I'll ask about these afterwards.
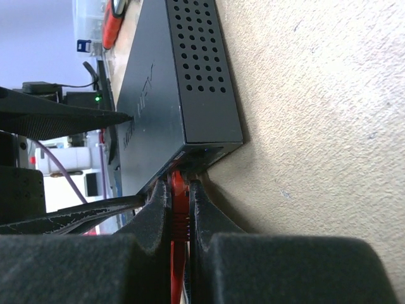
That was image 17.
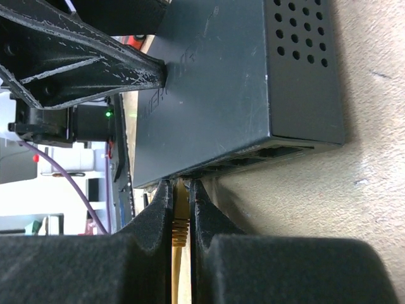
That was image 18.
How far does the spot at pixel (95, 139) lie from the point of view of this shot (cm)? ~46 cm
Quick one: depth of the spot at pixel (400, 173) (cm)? ~7 cm
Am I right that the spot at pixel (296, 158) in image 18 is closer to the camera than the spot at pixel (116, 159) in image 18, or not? yes
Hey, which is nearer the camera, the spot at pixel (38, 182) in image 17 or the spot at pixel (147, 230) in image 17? the spot at pixel (147, 230) in image 17
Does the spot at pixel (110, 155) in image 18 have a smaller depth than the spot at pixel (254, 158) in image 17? no
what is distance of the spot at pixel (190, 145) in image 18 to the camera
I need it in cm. ~11 cm
